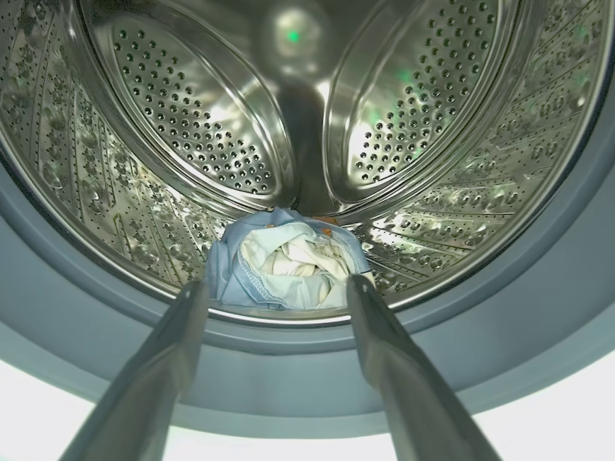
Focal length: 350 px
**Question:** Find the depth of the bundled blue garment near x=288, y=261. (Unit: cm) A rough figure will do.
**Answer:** 32 centimeters

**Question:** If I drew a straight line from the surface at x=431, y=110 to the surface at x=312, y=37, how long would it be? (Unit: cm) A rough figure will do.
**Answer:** 17 centimeters

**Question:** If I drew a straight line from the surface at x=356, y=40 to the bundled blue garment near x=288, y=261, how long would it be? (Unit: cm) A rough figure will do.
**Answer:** 28 centimeters

